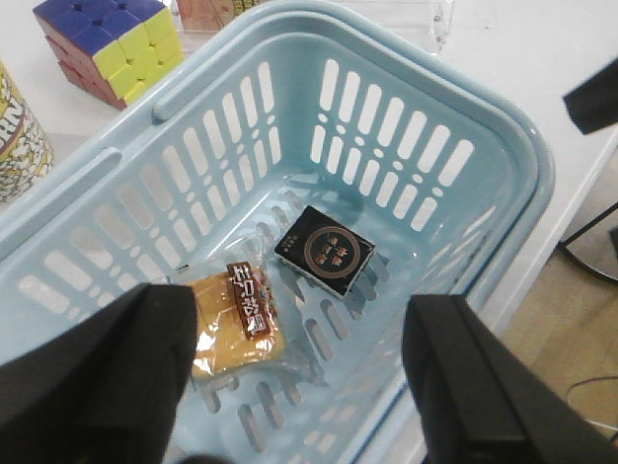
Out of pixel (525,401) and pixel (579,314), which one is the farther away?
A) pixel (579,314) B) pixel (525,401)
A

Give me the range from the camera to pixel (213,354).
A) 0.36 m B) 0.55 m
A

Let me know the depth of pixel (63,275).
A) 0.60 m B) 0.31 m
B

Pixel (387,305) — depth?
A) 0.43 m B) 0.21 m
A

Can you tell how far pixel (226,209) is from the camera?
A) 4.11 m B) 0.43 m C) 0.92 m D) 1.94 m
B

